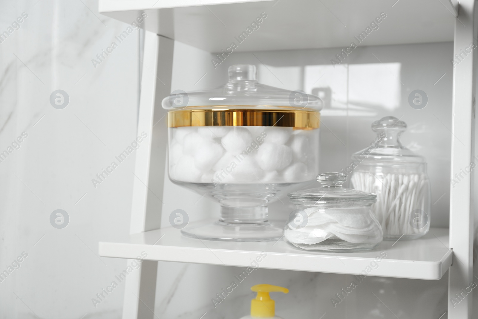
(1) What's the range from the camera to the cotton ball at (274, 156)? No need to be exact.
Solution: 73 centimetres
(2) The gold rim on jar at (245, 118): more than 37 centimetres from the lens or not?
Solution: yes
(3) What is the depth value of the glass jar lid at (243, 94)? No need to be exact.
Solution: 75 centimetres
